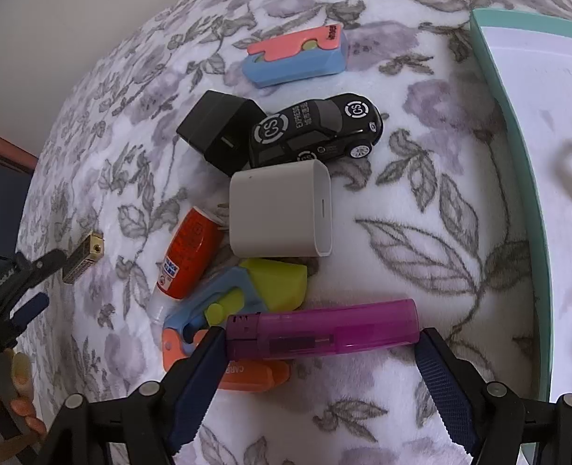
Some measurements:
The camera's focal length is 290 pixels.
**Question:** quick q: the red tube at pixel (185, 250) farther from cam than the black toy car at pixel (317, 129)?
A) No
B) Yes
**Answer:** B

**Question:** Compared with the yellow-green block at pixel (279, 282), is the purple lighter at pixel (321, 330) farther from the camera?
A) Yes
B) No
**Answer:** B

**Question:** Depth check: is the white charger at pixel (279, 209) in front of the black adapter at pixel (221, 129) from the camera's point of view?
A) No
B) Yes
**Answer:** B

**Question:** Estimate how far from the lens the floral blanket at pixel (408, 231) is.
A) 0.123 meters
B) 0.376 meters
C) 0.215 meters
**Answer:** A

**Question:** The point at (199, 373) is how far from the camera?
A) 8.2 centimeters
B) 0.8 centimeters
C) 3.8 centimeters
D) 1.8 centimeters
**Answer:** A

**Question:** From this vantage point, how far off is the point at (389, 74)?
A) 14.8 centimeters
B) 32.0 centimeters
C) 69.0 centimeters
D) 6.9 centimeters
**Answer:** A

